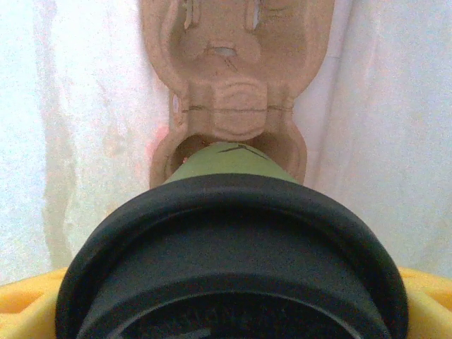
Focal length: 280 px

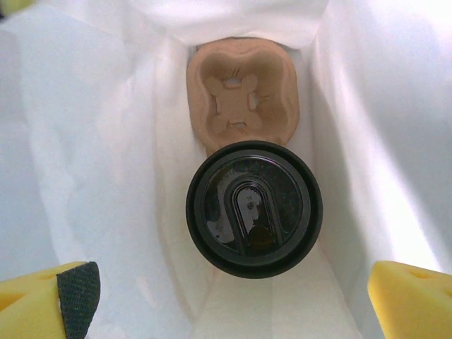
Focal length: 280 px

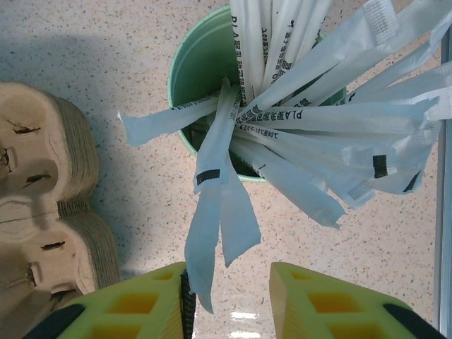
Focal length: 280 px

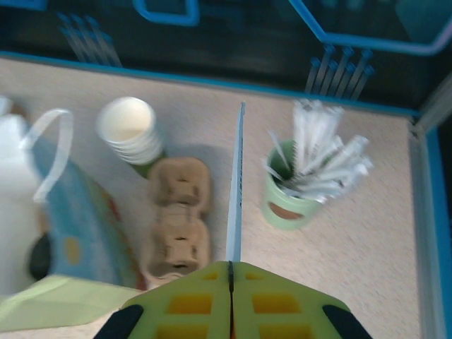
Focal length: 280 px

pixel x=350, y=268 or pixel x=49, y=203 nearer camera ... pixel x=49, y=203
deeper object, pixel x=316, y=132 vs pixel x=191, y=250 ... pixel x=191, y=250
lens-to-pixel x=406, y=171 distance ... 22.3 inches
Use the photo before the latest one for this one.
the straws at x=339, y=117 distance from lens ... 5.0 inches
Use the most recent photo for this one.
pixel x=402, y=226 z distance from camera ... 20.3 inches
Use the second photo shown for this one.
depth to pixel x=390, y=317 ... 3.2 inches
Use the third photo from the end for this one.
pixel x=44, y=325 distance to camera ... 2.7 inches
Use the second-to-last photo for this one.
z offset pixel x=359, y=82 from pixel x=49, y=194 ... 3.8 inches
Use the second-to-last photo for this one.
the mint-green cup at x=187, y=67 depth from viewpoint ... 7.0 inches
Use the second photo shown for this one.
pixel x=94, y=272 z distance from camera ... 3.6 inches
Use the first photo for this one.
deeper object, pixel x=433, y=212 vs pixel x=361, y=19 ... pixel x=433, y=212
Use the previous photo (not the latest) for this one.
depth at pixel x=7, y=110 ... 8.8 inches
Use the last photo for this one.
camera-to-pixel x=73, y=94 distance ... 27.6 inches
